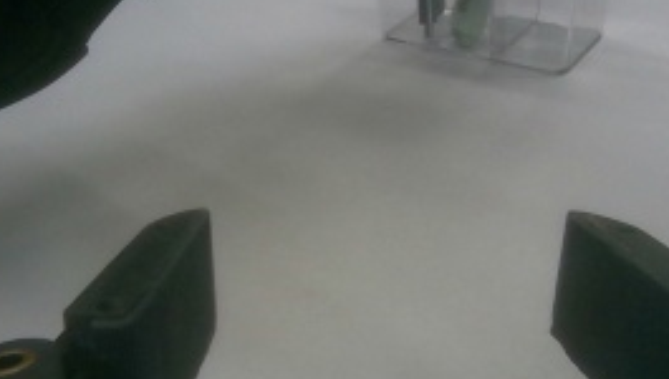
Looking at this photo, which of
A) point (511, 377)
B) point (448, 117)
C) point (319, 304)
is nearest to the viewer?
point (511, 377)

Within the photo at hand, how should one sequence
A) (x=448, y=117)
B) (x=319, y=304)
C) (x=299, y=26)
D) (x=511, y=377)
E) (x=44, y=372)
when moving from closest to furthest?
(x=44, y=372), (x=511, y=377), (x=319, y=304), (x=448, y=117), (x=299, y=26)

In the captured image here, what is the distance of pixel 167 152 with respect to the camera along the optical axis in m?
0.31

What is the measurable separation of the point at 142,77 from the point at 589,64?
28.9 centimetres

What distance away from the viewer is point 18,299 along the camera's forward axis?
0.775 feet

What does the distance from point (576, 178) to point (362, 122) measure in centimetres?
11.3

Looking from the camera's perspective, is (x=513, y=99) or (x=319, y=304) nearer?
(x=319, y=304)

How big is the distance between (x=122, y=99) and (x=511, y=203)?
26.2cm

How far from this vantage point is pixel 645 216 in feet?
0.70

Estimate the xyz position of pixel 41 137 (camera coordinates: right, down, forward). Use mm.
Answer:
(-185, -32, 346)

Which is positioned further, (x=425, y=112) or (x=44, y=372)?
(x=425, y=112)

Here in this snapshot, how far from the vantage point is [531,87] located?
298 mm

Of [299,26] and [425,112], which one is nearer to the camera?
[425,112]

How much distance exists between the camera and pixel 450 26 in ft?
1.08

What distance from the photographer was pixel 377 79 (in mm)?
332

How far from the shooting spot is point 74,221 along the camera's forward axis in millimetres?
273

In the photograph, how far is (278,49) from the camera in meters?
0.39

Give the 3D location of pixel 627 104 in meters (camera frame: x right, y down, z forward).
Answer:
(0.145, -0.042, 0.271)

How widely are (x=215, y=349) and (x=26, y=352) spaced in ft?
0.46

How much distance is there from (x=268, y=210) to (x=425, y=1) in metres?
0.17

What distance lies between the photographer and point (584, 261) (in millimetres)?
93

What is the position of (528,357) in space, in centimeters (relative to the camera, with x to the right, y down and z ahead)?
(6.3, 5.4, 17.5)
